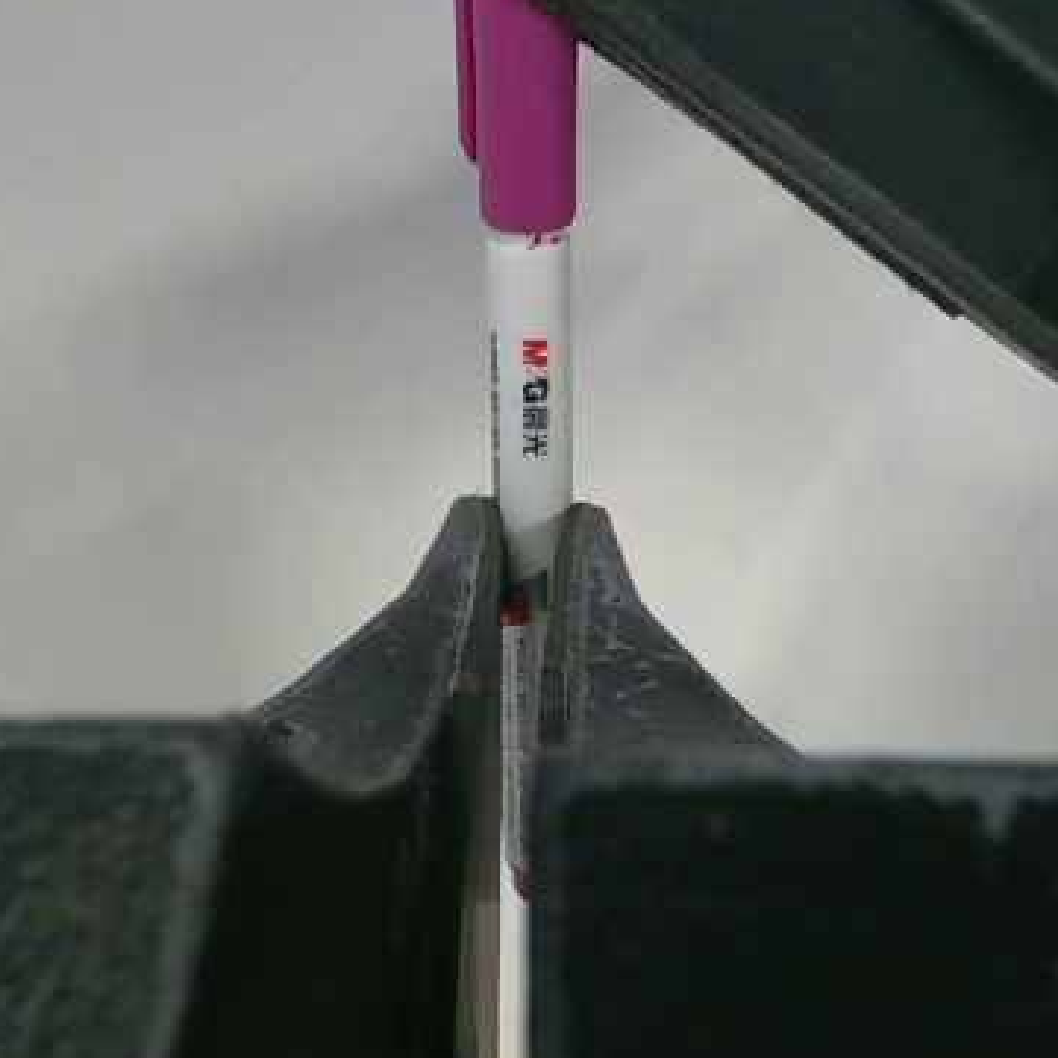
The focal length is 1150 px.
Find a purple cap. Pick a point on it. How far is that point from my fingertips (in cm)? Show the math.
Where the fingertips would meet: at (599, 544), depth ≈ 14.9 cm
Purple cap: at (512, 45), depth ≈ 12.0 cm
Forward = object depth - fingertip depth = 12.0 - 14.9 = -2.9 cm
Right of the fingertips ≈ -0.9 cm
Down from the fingertips ≈ -5.6 cm
Total distance = sqrt(forward^2 + right^2 + down^2) = sqrt((-2.9)^2 + (-0.9)^2 + (-5.6)^2) = 6.4 cm
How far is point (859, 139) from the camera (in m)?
0.122
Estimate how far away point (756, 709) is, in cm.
38.2
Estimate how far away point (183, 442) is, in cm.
35.9
